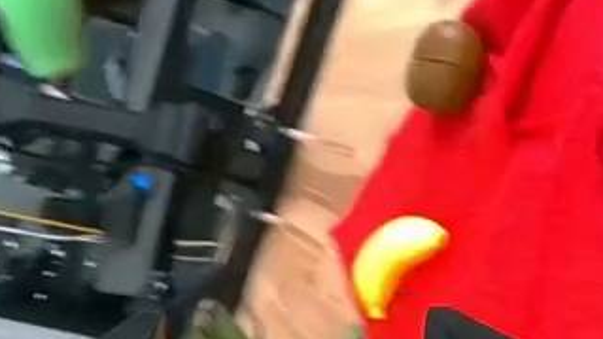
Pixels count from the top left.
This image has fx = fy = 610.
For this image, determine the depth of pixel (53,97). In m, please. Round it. It's about 0.66 m away.
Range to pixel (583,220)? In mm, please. It's about 335 mm away.
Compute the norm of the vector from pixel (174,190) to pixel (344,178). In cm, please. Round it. Close to 63 cm.
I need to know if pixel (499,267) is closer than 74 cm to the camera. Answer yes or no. yes
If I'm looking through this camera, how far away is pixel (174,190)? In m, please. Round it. I'd estimate 1.17 m.
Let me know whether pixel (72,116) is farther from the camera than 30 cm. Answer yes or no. yes
